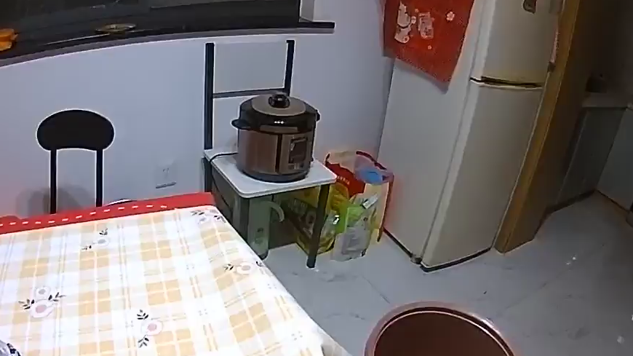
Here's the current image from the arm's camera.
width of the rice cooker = 0.26 m
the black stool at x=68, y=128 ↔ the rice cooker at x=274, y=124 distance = 0.65 m
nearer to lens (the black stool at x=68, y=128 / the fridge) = the black stool
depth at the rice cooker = 1.43 m
